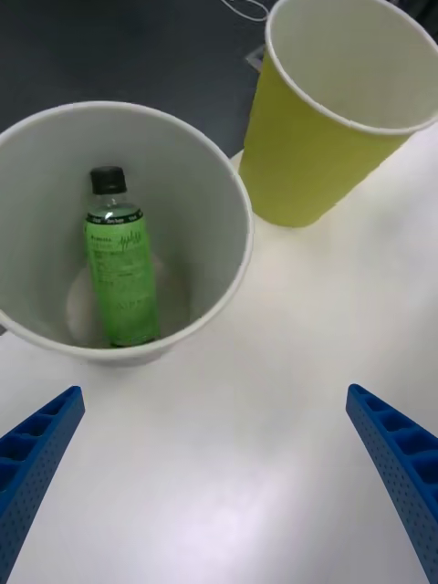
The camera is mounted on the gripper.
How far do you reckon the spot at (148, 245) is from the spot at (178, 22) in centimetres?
~196.1 cm
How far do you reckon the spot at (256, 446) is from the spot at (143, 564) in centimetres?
~17.4 cm
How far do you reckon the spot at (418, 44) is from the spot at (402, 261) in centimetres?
~30.3 cm
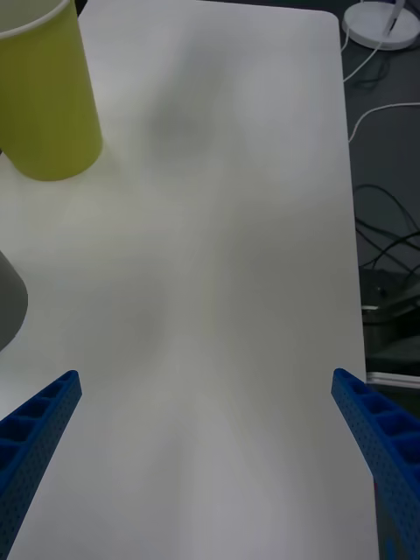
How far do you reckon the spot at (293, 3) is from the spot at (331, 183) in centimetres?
~273.0 cm
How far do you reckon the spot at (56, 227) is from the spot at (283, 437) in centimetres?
~43.5 cm
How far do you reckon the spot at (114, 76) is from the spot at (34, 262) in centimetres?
~45.4 cm
